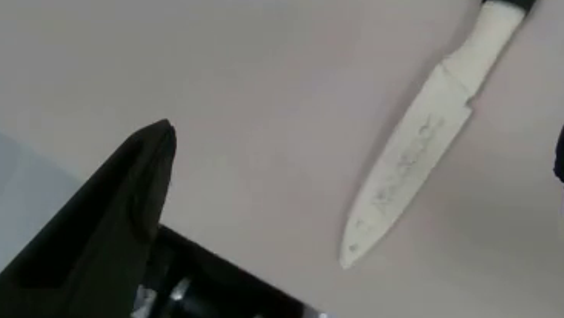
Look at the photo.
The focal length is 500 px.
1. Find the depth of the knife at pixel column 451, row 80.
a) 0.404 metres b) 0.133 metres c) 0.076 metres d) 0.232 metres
d) 0.232 metres
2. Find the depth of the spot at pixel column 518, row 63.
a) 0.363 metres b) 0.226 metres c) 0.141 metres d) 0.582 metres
b) 0.226 metres
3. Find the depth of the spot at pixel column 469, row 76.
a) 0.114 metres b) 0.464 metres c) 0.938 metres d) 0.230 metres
d) 0.230 metres
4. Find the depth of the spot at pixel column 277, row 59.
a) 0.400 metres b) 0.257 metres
b) 0.257 metres
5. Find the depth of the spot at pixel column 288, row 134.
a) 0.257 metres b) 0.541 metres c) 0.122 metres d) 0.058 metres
a) 0.257 metres
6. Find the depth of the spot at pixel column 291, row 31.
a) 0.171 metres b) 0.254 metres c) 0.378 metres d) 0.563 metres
b) 0.254 metres
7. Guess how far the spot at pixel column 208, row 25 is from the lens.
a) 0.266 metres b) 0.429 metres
a) 0.266 metres
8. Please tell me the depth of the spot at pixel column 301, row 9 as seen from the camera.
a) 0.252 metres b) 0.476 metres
a) 0.252 metres
